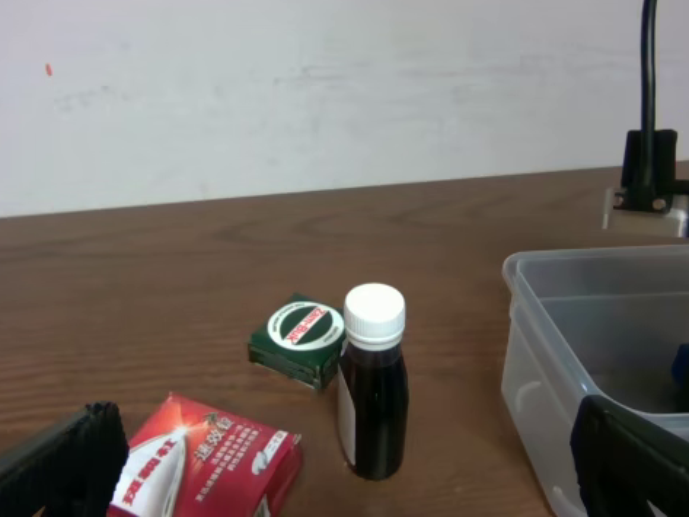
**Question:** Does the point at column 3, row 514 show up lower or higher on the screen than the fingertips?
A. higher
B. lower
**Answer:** B.

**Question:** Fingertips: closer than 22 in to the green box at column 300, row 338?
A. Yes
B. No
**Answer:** A.

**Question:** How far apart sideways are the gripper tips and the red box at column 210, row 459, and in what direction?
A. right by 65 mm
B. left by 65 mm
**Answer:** B.

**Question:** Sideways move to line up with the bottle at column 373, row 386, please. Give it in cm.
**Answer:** Right by 1.9 cm.

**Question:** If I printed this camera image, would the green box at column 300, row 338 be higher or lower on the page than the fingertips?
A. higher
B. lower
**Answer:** A.

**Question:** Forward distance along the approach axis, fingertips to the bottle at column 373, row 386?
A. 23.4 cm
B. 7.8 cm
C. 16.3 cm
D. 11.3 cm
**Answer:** D.

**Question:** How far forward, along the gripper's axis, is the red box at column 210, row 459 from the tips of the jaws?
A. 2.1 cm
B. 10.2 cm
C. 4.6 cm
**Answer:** B.

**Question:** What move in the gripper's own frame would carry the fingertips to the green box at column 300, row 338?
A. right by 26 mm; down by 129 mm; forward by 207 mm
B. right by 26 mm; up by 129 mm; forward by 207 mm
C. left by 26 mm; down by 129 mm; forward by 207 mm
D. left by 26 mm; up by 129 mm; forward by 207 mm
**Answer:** C.

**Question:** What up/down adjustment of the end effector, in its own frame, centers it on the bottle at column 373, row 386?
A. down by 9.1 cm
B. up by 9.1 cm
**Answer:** A.

